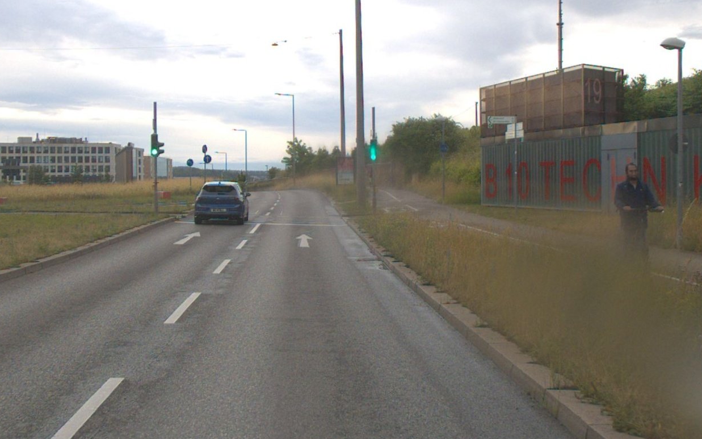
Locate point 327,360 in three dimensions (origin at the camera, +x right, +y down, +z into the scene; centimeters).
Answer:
(-21, 118, 809)

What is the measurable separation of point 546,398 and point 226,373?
2.52 metres

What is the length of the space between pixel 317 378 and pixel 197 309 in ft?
12.9

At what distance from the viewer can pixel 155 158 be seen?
119ft

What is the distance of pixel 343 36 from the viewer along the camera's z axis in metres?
68.3

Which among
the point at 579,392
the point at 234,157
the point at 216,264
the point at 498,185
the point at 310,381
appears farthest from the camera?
the point at 234,157

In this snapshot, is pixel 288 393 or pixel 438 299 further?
pixel 438 299

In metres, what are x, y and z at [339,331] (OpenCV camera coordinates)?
(-0.13, 1.13, 9.75)

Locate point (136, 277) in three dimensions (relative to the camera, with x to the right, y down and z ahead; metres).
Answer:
(-3.47, 0.89, 14.69)

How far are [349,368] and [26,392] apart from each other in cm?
267

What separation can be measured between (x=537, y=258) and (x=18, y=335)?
706cm

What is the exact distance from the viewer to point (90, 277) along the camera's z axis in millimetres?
14453

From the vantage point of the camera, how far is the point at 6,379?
6943 mm

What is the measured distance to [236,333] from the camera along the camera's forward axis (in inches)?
371

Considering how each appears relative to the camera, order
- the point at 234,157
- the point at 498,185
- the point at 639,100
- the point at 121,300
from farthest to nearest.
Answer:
the point at 234,157, the point at 498,185, the point at 639,100, the point at 121,300

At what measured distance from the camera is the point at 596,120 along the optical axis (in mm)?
35371

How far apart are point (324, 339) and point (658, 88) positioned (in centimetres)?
3413

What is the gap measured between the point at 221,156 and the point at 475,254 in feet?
180

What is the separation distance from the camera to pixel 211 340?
29.4 feet

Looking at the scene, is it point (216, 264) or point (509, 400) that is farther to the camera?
point (216, 264)

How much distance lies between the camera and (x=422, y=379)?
7.49 meters

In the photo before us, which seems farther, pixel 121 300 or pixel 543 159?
pixel 543 159

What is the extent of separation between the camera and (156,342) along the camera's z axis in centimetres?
883
